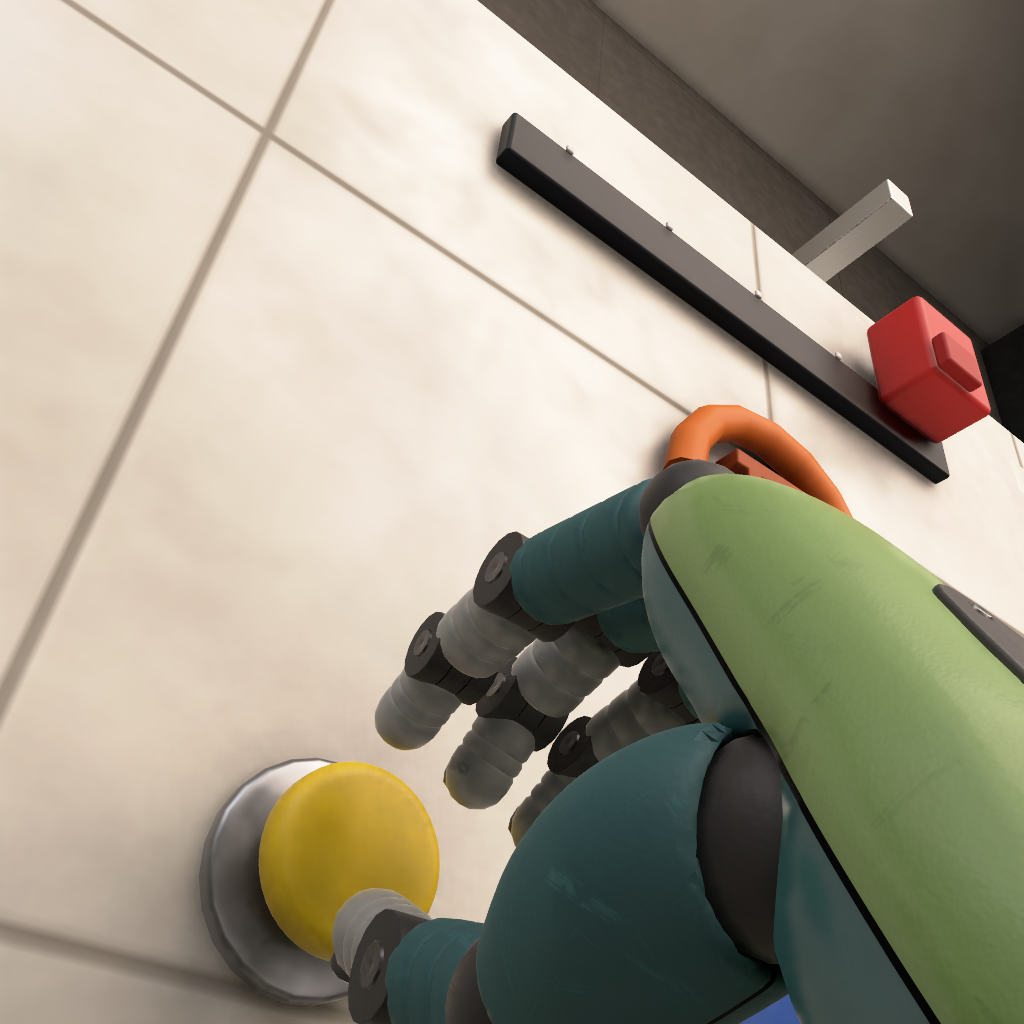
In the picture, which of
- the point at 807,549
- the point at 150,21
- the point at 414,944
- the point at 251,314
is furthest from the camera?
the point at 150,21

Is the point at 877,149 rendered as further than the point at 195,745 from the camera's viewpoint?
Yes

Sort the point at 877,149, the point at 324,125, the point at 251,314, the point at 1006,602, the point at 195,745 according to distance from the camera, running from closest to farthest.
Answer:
the point at 195,745 → the point at 251,314 → the point at 324,125 → the point at 1006,602 → the point at 877,149

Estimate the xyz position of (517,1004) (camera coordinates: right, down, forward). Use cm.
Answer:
(0.1, 5.5, 10.9)

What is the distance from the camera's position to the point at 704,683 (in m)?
0.110

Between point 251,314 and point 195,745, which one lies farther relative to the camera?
point 251,314

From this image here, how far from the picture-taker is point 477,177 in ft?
1.287

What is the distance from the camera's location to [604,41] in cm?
280.1

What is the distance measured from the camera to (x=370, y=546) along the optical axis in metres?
0.271

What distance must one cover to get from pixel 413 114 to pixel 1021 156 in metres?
3.352

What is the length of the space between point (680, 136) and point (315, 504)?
2829 millimetres

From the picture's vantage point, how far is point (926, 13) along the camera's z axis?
110.66 inches

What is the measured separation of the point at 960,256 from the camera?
3.430 m

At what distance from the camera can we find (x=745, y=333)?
46.1 centimetres

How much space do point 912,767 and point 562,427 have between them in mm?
273

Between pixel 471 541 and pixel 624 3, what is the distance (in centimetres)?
300.4

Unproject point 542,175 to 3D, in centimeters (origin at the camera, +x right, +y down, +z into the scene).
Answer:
(1.3, -14.0, 40.6)

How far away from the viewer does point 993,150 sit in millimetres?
3113

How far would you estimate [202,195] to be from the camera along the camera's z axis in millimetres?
294

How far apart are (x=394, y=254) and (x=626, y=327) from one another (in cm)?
11.5

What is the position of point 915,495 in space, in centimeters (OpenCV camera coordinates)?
(21.1, -0.9, 51.0)

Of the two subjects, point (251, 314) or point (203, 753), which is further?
point (251, 314)

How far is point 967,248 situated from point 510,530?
11.809 feet
